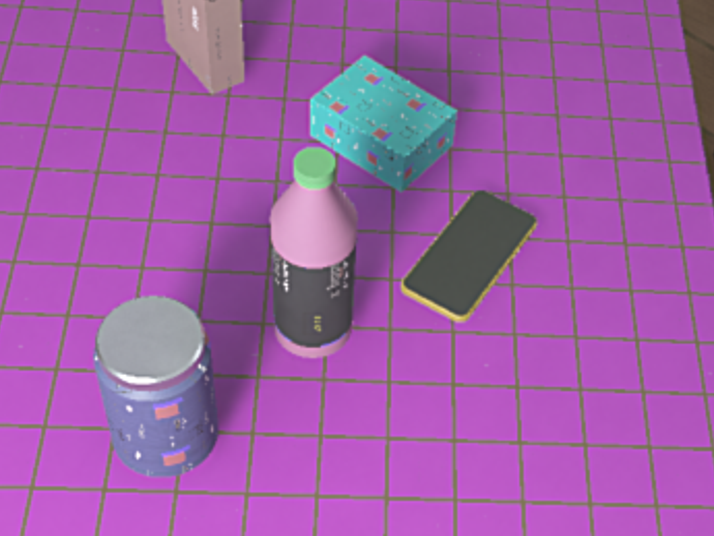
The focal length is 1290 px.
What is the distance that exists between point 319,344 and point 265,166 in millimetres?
223

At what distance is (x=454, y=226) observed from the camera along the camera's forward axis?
46.31 inches

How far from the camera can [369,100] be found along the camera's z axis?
3.985 feet

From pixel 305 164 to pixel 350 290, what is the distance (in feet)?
0.466

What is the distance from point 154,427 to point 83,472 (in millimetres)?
102

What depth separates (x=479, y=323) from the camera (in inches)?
44.09

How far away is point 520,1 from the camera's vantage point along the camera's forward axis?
4.547ft

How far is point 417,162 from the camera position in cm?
120.1

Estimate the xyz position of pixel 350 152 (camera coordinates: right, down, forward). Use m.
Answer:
(-0.005, -0.110, 1.223)

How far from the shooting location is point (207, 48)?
1.232 meters

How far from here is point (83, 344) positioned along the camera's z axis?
1.095 metres

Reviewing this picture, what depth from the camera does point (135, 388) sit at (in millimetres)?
919

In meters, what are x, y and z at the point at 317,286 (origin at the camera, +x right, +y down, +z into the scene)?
(-0.030, 0.015, 1.015)

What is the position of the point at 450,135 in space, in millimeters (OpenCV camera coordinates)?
(89, -127, 1231)

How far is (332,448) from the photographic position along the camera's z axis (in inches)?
40.94
